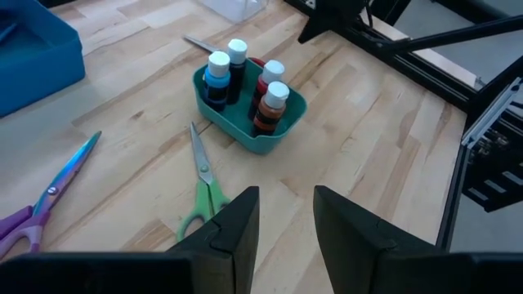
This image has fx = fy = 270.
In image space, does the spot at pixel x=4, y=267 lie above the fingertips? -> No
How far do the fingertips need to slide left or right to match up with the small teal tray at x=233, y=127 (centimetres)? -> Left by 5.2 centimeters
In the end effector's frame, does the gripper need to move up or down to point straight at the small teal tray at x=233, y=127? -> Down
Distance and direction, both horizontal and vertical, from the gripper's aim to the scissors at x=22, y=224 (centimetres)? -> Left by 25.4 centimeters / down by 10.6 centimeters
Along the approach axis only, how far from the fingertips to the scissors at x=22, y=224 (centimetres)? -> 12.4 centimeters
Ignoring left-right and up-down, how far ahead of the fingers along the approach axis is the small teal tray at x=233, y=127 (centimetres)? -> 25.0 centimeters
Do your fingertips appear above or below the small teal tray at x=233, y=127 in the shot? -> Below
